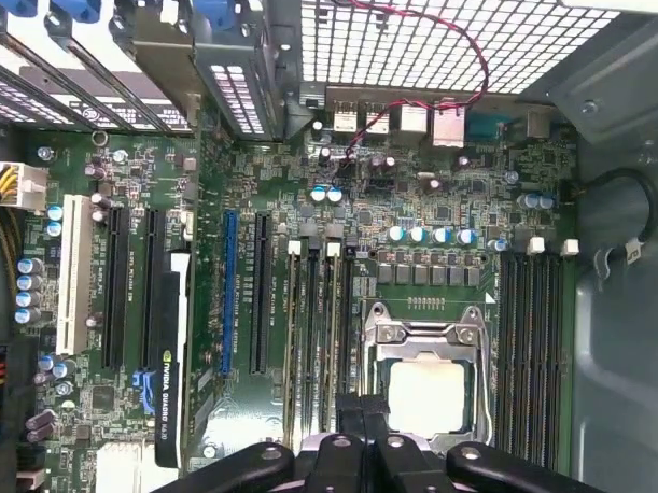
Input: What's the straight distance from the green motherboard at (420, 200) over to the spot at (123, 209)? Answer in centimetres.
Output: around 17.0 centimetres
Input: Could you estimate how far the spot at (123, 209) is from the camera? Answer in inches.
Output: around 9.4 inches
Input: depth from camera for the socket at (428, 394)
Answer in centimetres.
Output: around 24.1 centimetres
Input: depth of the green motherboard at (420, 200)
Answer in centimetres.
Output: around 25.2 centimetres
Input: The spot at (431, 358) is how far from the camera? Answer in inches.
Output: around 9.6 inches
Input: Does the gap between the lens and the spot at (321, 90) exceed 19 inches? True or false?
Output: false
